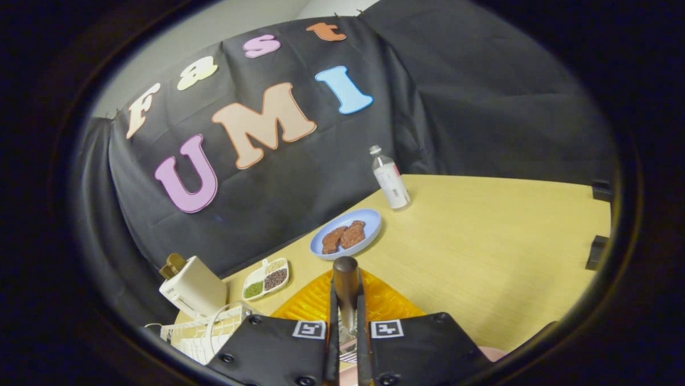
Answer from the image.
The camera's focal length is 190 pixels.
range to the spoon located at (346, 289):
3.6 in
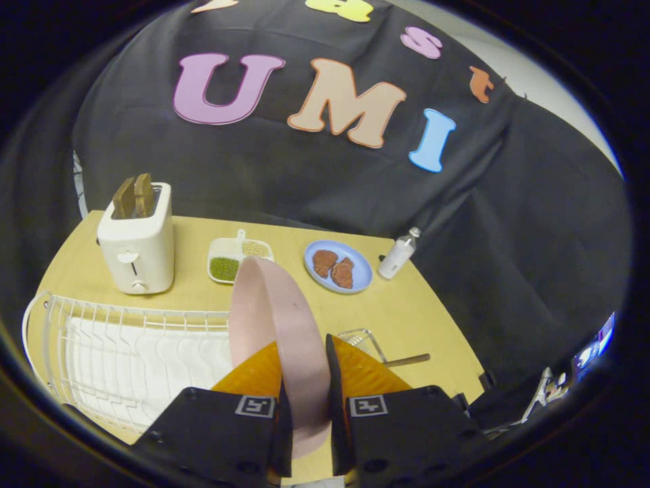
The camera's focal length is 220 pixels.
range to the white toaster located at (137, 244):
9.9 in
